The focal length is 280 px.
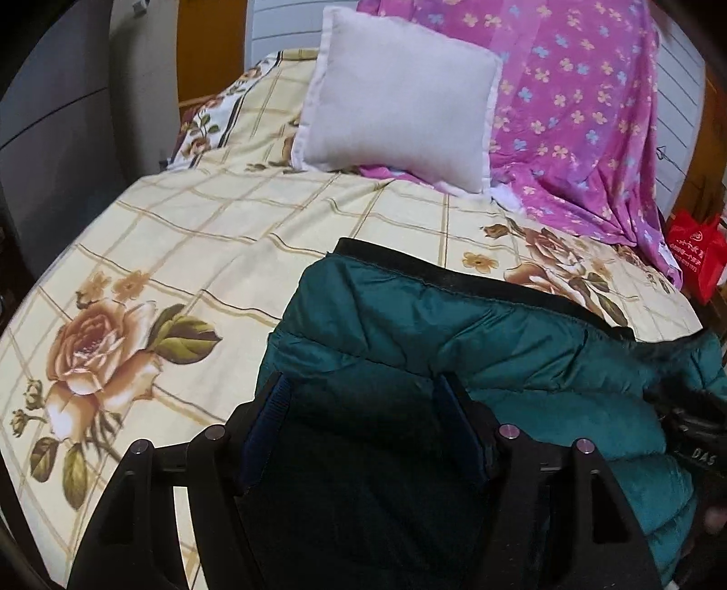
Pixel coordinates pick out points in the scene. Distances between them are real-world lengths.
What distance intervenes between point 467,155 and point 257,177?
0.41 meters

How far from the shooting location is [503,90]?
486mm

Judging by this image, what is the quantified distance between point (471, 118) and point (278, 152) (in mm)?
407

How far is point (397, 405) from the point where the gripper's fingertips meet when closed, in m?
0.03

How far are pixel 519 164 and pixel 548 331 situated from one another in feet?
2.42

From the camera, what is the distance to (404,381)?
0.12 meters

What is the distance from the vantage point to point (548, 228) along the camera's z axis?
42.0 cm

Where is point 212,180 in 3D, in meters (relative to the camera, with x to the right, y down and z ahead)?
(-0.267, -0.220, 0.408)

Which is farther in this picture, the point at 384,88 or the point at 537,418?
the point at 384,88

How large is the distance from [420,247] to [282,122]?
475 millimetres

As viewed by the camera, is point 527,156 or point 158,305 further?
point 527,156

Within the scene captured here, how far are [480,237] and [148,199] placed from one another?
0.51m

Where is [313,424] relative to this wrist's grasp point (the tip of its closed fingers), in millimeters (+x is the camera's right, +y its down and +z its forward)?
(-21, 17, -19)

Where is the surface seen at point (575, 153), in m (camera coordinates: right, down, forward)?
(0.598, -0.428, 0.528)

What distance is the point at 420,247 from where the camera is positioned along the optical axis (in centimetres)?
31.8

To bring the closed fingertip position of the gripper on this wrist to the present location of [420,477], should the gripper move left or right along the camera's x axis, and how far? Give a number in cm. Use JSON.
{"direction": "right", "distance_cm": 2.4}

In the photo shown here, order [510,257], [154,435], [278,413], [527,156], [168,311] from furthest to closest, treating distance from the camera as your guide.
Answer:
[527,156] → [510,257] → [168,311] → [154,435] → [278,413]

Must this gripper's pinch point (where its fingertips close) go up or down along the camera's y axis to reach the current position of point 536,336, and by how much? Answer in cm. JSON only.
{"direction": "up", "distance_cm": 2.0}

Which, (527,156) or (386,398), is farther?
(527,156)

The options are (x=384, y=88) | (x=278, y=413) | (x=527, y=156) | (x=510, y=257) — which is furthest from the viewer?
(x=527, y=156)

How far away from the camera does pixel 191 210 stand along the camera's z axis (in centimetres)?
33.6

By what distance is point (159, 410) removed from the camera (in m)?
0.16

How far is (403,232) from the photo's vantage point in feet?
1.10

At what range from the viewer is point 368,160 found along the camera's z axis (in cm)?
48.9

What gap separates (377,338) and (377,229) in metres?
0.24

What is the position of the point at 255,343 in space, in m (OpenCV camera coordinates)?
(-0.085, 0.031, 0.208)

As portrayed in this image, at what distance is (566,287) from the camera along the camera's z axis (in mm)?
302
